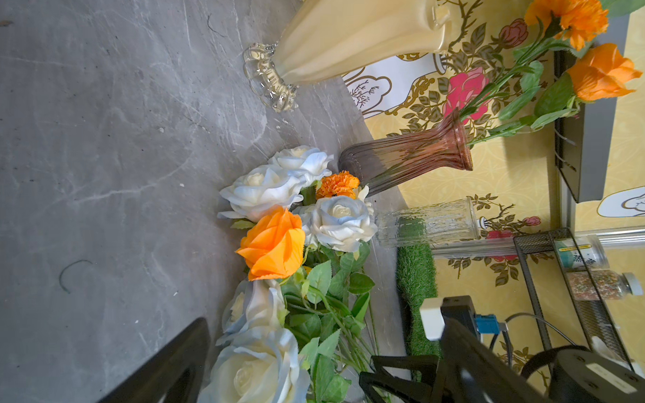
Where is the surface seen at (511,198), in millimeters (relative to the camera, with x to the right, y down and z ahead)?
(575, -9, 722)

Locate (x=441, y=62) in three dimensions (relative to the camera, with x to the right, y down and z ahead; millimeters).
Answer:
(263, -288, 521)

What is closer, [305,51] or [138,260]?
[138,260]

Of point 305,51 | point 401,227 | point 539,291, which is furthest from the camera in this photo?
point 539,291

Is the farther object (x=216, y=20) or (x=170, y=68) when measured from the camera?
(x=216, y=20)

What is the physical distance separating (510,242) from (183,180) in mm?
992

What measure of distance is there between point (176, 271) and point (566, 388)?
1.028 ft

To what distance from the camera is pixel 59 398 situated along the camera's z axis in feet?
0.472

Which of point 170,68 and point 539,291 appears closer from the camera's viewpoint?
point 170,68

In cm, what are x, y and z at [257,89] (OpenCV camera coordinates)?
(-9.0, -14.6, 32.5)

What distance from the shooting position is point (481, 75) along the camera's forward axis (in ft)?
1.705

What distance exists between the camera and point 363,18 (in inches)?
8.89

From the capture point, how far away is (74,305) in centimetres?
15.5

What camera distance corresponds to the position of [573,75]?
328 millimetres

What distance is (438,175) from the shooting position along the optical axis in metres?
0.734

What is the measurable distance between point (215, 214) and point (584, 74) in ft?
1.633

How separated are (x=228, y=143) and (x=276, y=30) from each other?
234mm

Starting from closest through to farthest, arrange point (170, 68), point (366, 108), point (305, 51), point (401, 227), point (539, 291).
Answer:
point (170, 68) → point (305, 51) → point (401, 227) → point (366, 108) → point (539, 291)

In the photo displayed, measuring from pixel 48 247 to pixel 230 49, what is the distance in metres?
0.264

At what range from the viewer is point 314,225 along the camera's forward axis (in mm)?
270

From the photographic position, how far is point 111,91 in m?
0.191

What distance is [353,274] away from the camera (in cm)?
32.4

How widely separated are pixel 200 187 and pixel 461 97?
59.9cm
